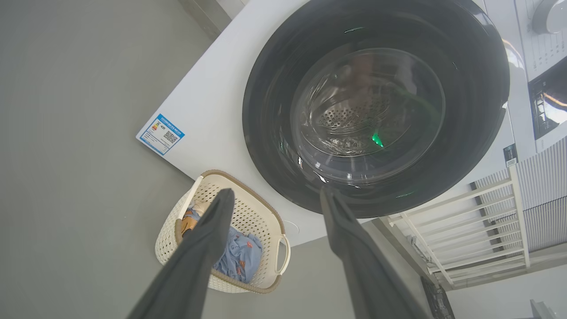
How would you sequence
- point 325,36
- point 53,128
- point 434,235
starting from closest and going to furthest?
point 325,36, point 53,128, point 434,235

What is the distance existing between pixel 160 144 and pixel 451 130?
62.5 cm

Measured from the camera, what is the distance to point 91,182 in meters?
0.422

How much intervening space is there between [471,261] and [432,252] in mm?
393

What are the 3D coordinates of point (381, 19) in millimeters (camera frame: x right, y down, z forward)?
(146, -201, 317)

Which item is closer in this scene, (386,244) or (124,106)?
(124,106)

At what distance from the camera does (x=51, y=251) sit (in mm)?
329

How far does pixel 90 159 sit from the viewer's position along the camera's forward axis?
439mm

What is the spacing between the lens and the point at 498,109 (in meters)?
0.362

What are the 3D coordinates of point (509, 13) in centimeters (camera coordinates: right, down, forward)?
(34.4, -21.6, 30.5)

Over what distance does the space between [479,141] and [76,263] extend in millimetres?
747

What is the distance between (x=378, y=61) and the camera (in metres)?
0.385

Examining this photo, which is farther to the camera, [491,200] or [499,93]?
[491,200]

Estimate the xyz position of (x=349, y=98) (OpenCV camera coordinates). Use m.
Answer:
(0.138, -0.116, 0.451)

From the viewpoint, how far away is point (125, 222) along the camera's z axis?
0.436 metres

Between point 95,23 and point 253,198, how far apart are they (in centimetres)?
68.3

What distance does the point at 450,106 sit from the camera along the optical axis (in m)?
0.394

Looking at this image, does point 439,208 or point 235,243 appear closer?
point 235,243

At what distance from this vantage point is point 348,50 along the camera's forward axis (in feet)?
1.194

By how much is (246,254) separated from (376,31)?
0.523 metres

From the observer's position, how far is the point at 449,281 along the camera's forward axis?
2.088 m

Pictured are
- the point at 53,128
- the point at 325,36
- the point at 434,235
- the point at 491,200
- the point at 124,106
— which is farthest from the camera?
the point at 434,235

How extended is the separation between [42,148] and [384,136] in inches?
26.83
